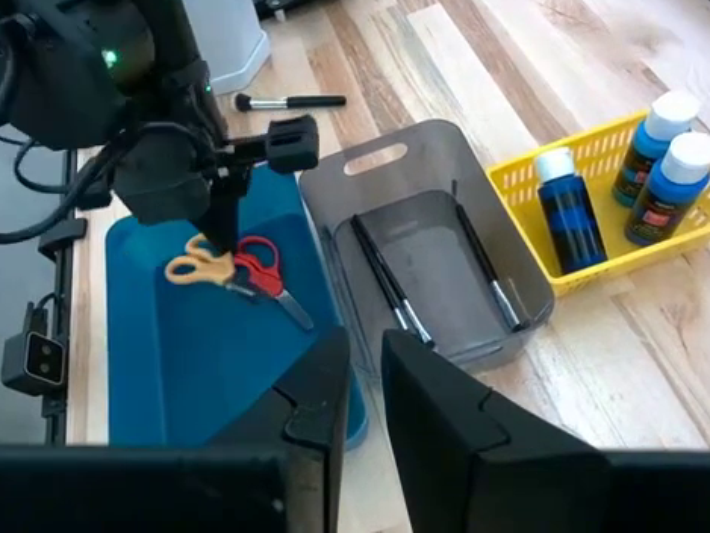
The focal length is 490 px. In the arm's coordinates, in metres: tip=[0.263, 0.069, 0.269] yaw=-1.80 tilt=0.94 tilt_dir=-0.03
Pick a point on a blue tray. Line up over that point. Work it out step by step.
Blue tray: pixel (196, 364)
Going straight down, the gripper lands at: (439, 497)
Gap right in the picture ≈ -0.201 m
Gap up in the picture ≈ 0.115 m
Picture right, in the arm's axes = (cos(yaw), sin(yaw)) = (cos(-1.80), sin(-1.80)) = (-0.227, -0.974)
Picture up, in the arm's axes = (-sin(yaw), cos(yaw)) = (0.974, -0.227)
Move = gap right * picture right + gap up * picture up = -0.201 * (-0.227, -0.974) + 0.115 * (0.974, -0.227) = (0.158, 0.170) m
Target = tip + move = (0.263, 0.069) + (0.158, 0.170) = (0.421, 0.239) m
Distance to move = sqrt(0.158^2 + 0.170^2) = 0.232 m
Lined up already (within 0.02 m)? 0.232 >= 0.02, so no
